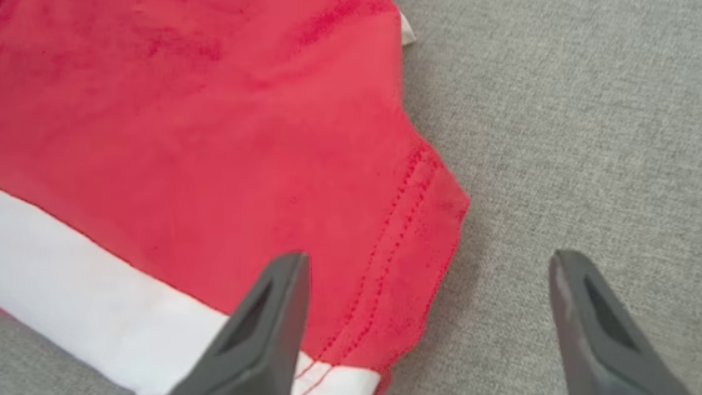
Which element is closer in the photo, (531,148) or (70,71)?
(531,148)

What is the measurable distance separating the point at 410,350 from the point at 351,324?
0.077 ft

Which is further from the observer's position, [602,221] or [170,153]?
[170,153]

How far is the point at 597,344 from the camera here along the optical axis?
8.1 centimetres

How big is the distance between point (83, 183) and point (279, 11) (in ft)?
0.284

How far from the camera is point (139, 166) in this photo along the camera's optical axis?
21.3cm

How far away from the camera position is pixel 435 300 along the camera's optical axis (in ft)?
0.523

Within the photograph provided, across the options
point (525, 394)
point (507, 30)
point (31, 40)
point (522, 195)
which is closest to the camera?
point (525, 394)

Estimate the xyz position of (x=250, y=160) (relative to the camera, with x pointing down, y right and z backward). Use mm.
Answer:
(-11, -29, -188)

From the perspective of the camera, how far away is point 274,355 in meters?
0.088

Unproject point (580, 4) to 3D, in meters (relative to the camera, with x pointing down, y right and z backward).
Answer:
(-0.068, 0.080, -0.207)

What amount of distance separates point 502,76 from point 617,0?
52 millimetres

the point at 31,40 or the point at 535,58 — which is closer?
the point at 535,58

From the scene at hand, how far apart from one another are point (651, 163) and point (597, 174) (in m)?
0.015

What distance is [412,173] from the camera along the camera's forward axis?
15.2cm

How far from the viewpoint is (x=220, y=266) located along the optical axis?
6.95 inches

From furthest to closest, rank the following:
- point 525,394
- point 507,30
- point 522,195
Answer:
point 507,30
point 522,195
point 525,394

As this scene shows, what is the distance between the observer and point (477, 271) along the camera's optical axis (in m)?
0.159

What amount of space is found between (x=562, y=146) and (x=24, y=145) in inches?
7.49

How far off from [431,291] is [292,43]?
0.100m

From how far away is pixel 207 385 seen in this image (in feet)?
0.265

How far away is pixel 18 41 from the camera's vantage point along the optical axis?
25.4 centimetres

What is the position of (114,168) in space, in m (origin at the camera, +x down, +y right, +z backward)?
(-0.009, -0.077, -0.218)
